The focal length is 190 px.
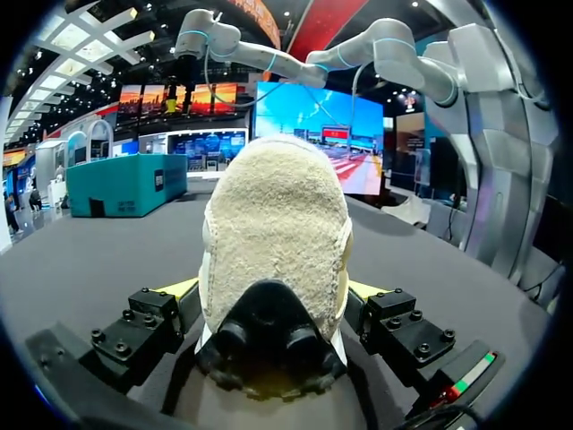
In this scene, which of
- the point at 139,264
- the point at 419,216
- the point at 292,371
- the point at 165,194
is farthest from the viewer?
the point at 419,216

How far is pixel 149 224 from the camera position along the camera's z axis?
1.008 feet

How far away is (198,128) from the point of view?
4427 millimetres

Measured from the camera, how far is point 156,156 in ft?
1.266

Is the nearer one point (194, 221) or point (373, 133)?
point (194, 221)

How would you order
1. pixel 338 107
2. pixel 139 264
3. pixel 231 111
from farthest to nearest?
1. pixel 231 111
2. pixel 338 107
3. pixel 139 264

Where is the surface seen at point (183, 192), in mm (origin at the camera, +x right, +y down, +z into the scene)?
(-352, -82, 625)

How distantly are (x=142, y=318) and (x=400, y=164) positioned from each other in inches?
216.56

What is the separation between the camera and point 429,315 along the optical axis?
0.112 m

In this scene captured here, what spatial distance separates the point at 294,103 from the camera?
2050 millimetres

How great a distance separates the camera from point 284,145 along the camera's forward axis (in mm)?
58

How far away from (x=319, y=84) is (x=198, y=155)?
489.6 cm

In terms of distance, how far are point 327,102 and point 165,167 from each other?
230.4 centimetres

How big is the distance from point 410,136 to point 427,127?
2783mm

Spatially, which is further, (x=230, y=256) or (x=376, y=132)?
(x=376, y=132)

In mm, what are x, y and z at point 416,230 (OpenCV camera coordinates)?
(289, 34, 327)

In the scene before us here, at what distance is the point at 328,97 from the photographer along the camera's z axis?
2075 millimetres

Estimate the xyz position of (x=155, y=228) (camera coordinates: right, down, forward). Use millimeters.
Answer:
(-228, 26, 290)

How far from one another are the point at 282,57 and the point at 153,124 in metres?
5.366

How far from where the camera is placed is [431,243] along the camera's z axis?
0.263 meters

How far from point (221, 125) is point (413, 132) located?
16.655ft

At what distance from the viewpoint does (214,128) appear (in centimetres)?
452.7

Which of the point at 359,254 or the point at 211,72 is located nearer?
the point at 359,254
